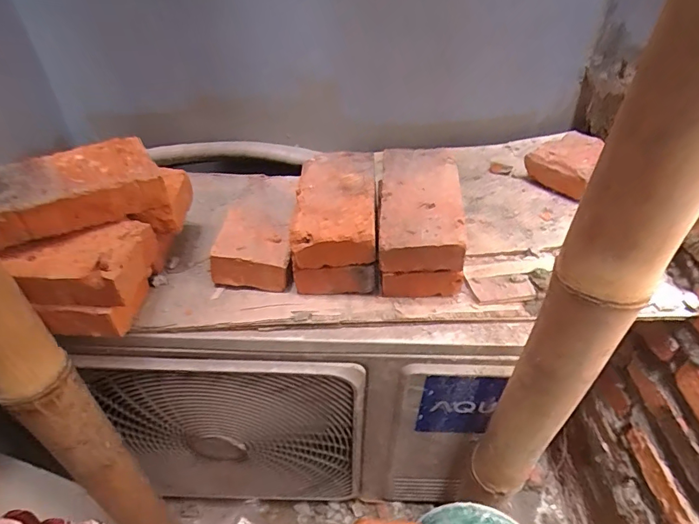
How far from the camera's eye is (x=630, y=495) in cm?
65.3

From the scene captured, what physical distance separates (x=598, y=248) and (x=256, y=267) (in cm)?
36.7

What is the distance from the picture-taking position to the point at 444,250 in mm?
470

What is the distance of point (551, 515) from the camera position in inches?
33.23

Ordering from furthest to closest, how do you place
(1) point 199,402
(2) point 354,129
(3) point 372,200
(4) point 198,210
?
1. (2) point 354,129
2. (4) point 198,210
3. (1) point 199,402
4. (3) point 372,200

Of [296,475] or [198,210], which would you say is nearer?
[198,210]

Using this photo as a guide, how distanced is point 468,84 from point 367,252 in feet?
1.621

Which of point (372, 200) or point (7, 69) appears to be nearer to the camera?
point (372, 200)

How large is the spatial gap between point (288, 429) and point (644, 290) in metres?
0.512

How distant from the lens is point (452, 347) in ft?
1.696

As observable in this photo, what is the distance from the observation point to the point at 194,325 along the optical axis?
509 mm

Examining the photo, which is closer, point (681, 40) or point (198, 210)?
point (681, 40)

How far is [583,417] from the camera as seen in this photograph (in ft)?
2.490

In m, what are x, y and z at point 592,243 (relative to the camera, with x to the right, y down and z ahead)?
(0.179, -0.013, 0.313)

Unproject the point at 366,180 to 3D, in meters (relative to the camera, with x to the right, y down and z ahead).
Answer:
(0.022, -0.106, 0.547)

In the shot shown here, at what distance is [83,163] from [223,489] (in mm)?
641

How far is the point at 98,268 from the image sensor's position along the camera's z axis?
1.435ft

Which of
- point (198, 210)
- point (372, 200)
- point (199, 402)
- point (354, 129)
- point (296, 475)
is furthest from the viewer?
point (354, 129)

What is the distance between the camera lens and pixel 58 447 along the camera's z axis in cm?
50.8

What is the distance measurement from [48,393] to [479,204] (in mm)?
613

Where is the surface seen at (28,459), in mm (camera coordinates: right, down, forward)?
(-510, 314, 674)

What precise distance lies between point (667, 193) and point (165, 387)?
0.578 meters

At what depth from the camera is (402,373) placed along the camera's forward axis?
536mm
